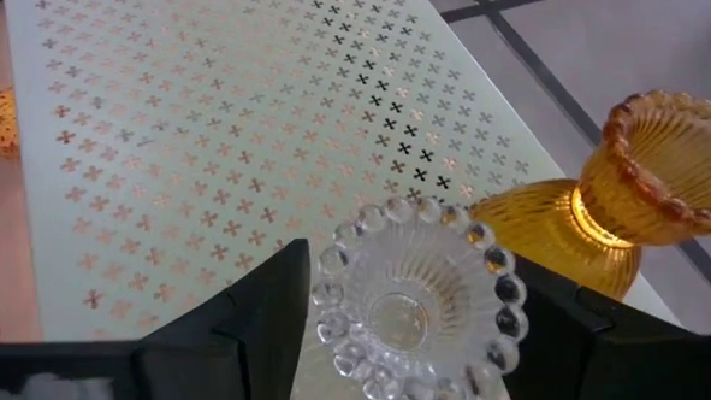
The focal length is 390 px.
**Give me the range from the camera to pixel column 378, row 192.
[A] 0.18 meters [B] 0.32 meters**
A

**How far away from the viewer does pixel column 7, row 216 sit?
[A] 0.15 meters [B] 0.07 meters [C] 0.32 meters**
C

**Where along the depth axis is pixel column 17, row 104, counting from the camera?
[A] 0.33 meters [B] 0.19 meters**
B

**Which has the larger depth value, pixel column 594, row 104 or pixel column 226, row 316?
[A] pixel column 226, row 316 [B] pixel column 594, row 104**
B

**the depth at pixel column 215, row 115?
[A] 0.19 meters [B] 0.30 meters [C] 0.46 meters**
A

